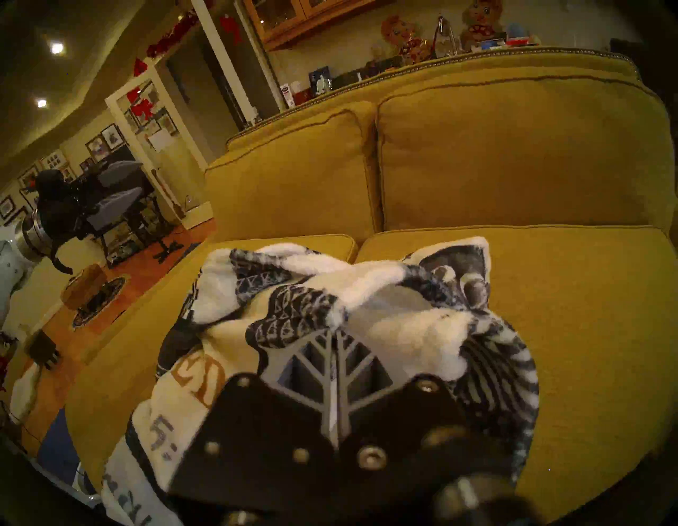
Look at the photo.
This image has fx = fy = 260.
### What's the distance from my viewpoint to the spot at pixel (252, 10)? No need to be exact. Say it as you would aloud.
One hundred fifty-five centimetres.

### Could you work out the distance between the spot at pixel (210, 109) and the spot at pixel (175, 292)? No need to be exact. Say it as you would aloud.
Three hundred fifty-seven centimetres.

### Between the spot at pixel (445, 154) and the spot at pixel (210, 109), which is further from where the shot was taken?
The spot at pixel (210, 109).

### Checking: how far is the spot at pixel (175, 292) from my camera right now? No need to be exact. Say it as you would aloud.
Sixty-three centimetres.

### Of the two, the spot at pixel (253, 34) and the spot at pixel (456, 183), which is closest to the camera?
The spot at pixel (456, 183).

